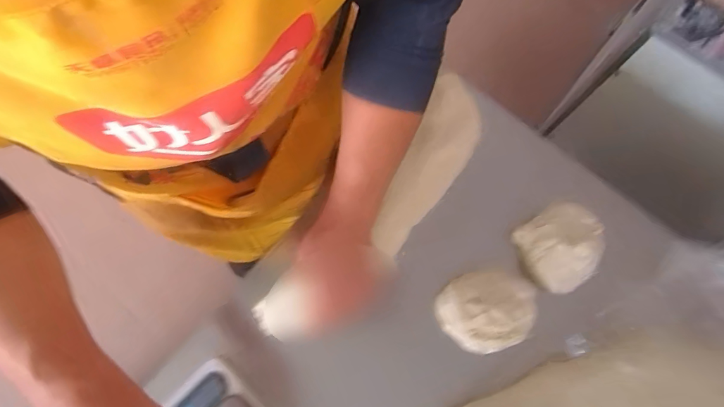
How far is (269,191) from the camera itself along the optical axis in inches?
21.45

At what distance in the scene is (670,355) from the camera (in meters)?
0.442

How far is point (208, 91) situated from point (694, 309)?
1.770 ft

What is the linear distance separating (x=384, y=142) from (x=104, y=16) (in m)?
0.266

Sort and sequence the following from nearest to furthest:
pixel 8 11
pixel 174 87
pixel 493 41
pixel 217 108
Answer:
pixel 8 11
pixel 174 87
pixel 217 108
pixel 493 41

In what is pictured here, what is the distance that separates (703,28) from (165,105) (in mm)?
770

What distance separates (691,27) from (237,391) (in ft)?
2.732

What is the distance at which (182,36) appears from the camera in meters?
0.197

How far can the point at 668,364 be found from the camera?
438 mm

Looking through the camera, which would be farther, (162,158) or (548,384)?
(548,384)

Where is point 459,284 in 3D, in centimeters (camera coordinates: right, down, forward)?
(11.6, 9.7, 49.5)

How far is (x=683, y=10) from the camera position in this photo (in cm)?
63.4

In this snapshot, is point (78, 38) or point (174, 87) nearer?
point (78, 38)

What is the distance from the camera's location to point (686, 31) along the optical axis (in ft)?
2.134

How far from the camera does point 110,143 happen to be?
275 mm

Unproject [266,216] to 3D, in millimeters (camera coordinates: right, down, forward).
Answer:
(-140, 19, 612)

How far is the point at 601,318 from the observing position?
19.01 inches

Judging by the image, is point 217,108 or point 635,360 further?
point 635,360

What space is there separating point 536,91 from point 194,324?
1.946 metres

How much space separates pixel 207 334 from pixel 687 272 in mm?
650

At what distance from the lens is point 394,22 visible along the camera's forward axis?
343 mm

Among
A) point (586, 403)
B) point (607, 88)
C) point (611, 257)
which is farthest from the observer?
point (607, 88)

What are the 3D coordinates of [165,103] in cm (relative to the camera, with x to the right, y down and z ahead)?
(-10.8, -5.6, 23.0)
